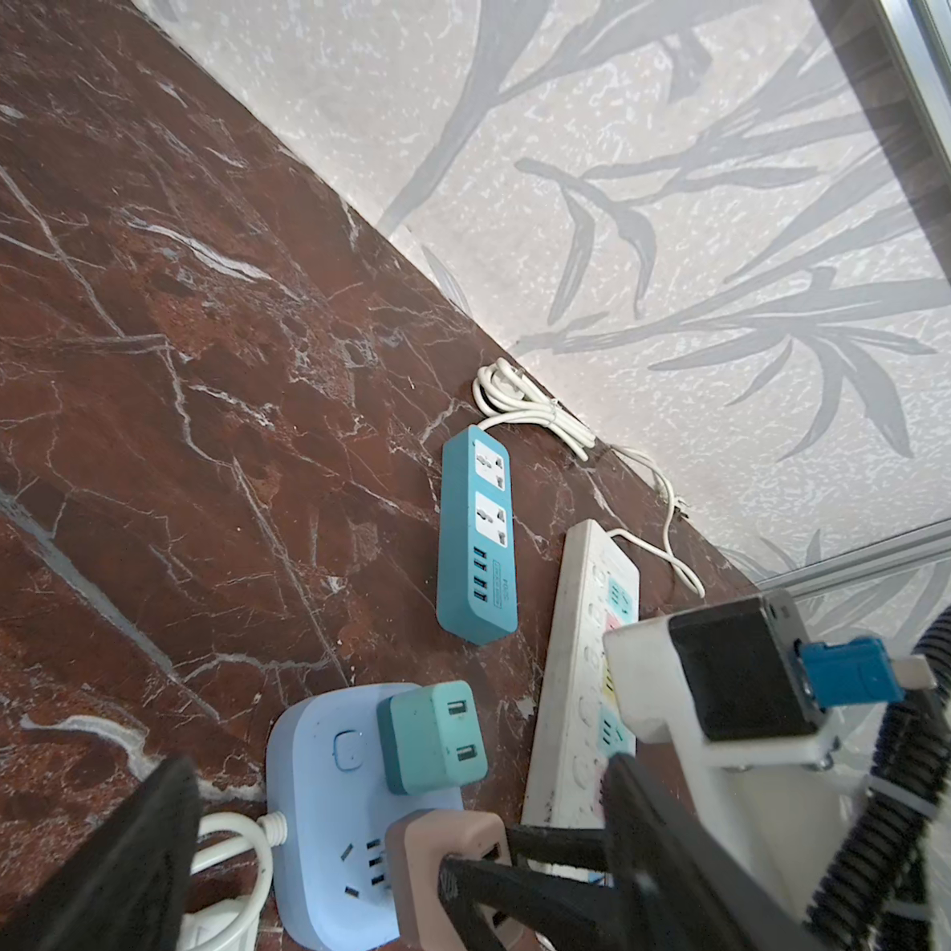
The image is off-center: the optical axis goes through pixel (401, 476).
Operator: How would the fingertips need to move, in millimeters along the camera axes x right, y down, z forward, to reach the plug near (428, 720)? Give x, y, z.
Robot: (13, 52, 152)
